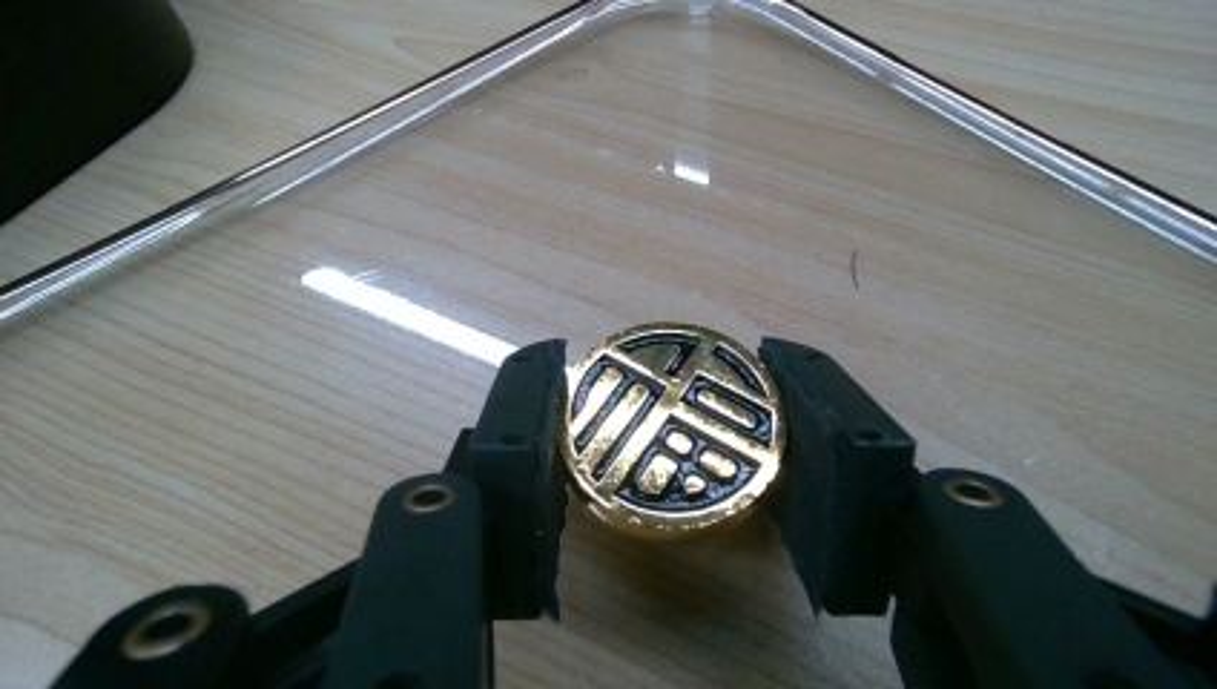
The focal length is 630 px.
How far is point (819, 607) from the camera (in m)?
0.074
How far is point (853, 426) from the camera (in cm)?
7.1
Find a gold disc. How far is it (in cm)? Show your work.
Pixel: (673, 437)
Edge pixels: (566, 430), (782, 430)
Size in pixels = 782 - 566 = 216 px
True size ≈ 2.8 cm
Distance = focal length × true size / size in pixels = 630 × 2.8 / 216 = 8.2 cm
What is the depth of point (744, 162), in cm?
15.9
